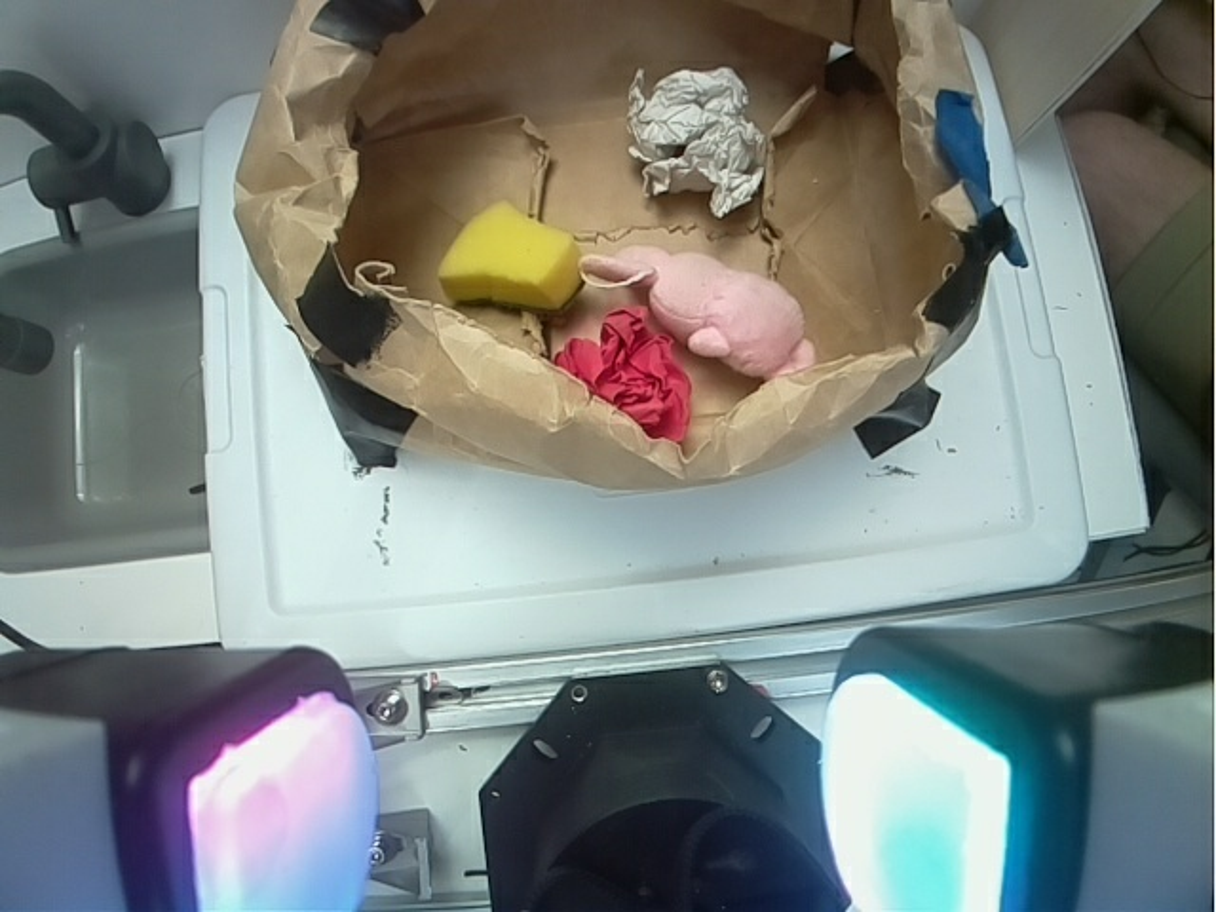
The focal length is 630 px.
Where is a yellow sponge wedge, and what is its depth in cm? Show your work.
Pixel: (508, 259)
Edges: (507, 305), (516, 209)
Size in pixels = sqrt((516 - 507)^2 + (305 - 209)^2) = 96 px
Real size: about 4.1 cm
Distance from the camera = focal length * real size / size in pixels = 630 * 4.1 / 96 = 26.9 cm
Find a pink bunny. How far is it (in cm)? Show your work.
Pixel: (719, 310)
Edges: (583, 257), (814, 350)
Size in pixels = sqrt((814 - 583)^2 + (350 - 257)^2) = 249 px
Real size: about 10.3 cm
Distance from the camera = focal length * real size / size in pixels = 630 * 10.3 / 249 = 26.1 cm
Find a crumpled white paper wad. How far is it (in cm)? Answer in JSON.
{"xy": [698, 132], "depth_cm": 25.9}
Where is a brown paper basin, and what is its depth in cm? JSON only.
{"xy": [496, 422], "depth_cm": 17.7}
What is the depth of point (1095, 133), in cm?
51.1
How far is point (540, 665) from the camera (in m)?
0.287
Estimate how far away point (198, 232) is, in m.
0.317
